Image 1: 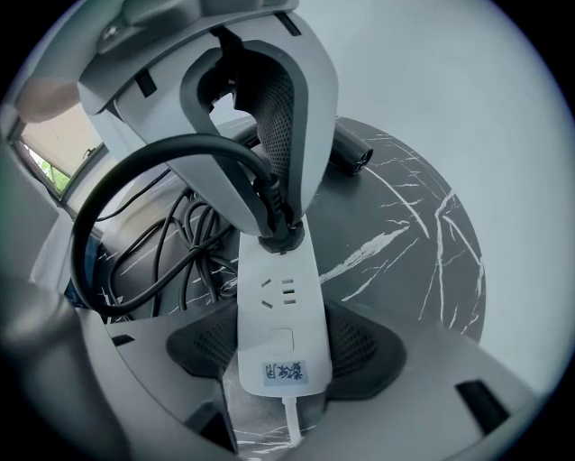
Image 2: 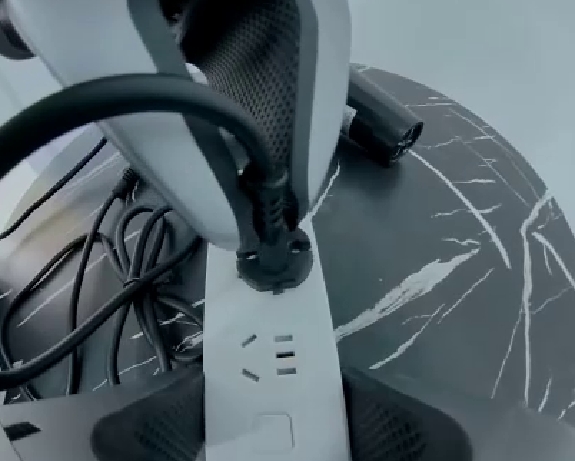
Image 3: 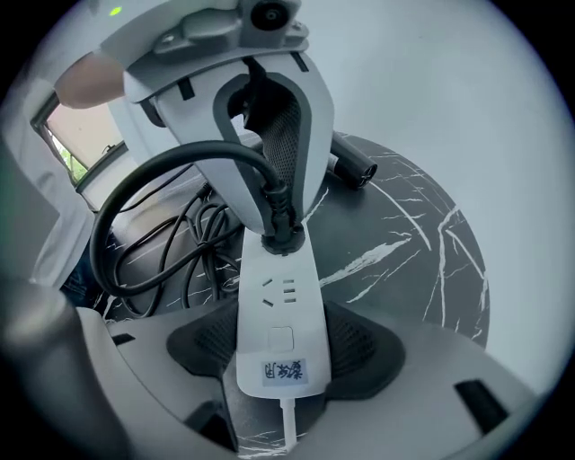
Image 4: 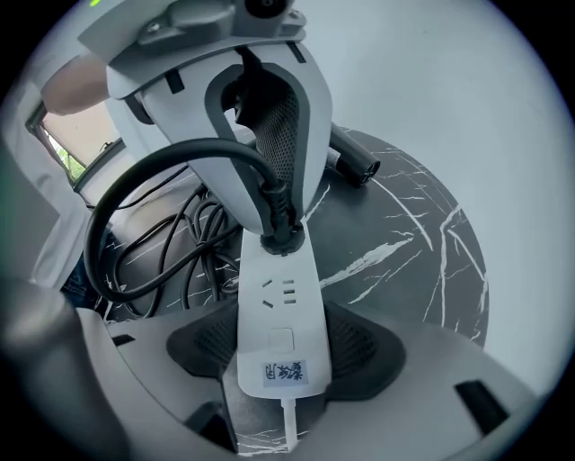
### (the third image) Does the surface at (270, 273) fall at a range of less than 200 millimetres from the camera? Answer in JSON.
{"value": true}

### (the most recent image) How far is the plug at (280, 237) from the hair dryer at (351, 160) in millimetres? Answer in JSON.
{"value_mm": 166}

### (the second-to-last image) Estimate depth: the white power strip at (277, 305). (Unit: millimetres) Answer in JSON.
{"value_mm": 86}

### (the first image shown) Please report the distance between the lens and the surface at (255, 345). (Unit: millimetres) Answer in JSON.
{"value_mm": 70}

